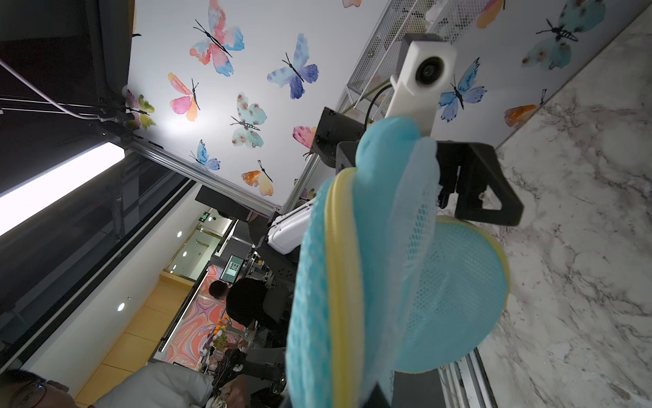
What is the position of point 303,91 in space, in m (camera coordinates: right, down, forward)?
(-0.067, -0.283, 0.623)

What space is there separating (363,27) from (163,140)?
2.187ft

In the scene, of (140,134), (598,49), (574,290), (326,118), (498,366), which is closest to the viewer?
(326,118)

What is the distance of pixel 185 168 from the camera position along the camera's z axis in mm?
746

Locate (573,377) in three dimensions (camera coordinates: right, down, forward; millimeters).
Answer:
(321, 215, 298)

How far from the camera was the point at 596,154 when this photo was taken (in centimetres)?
37.4

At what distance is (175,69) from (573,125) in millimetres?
920

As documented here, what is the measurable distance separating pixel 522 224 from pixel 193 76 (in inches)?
33.39

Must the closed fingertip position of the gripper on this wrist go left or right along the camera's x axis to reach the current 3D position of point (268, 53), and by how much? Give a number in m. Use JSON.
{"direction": "left", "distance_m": 0.153}

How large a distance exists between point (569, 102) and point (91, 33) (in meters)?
2.769

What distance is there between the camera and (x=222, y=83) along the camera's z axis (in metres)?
0.632

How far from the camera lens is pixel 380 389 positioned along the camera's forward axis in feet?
0.208

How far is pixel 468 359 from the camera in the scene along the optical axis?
1.390ft

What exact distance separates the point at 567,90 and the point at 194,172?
3.214 feet

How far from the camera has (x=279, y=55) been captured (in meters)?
0.585

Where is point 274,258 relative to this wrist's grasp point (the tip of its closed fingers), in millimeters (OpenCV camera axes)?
(-102, 51, 344)

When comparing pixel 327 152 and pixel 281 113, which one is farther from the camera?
pixel 281 113

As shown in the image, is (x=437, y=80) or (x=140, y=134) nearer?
(x=437, y=80)

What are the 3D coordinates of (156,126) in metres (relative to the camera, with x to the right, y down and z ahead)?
(-0.528, -0.219, 0.702)

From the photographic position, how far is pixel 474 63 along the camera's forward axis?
0.536m

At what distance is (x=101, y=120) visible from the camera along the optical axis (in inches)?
23.74

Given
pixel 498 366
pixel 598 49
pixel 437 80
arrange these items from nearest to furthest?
pixel 437 80 → pixel 498 366 → pixel 598 49

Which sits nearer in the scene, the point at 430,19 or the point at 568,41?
the point at 430,19

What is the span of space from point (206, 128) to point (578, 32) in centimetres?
93.3

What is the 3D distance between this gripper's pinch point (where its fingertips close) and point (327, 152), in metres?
0.201

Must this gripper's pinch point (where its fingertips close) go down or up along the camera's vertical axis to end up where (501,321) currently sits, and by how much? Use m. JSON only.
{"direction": "down", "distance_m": 0.145}

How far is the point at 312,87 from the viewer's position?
615 mm
